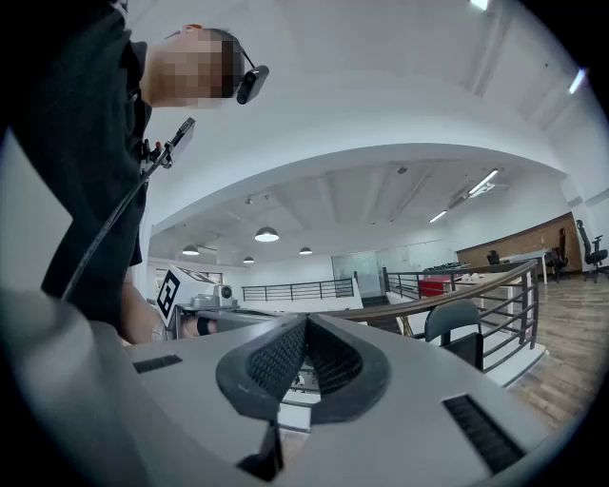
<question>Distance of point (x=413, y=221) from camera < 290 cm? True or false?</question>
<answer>False</answer>
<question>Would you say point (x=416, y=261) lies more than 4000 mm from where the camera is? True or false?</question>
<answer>True</answer>
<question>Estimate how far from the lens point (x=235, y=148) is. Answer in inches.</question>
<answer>~49.9 in</answer>
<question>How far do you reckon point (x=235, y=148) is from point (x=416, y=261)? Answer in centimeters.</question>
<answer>~730.3 cm</answer>
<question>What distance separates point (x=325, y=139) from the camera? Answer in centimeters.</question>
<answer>~104.2 cm</answer>
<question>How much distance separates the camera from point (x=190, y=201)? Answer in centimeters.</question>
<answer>~138.5 cm</answer>
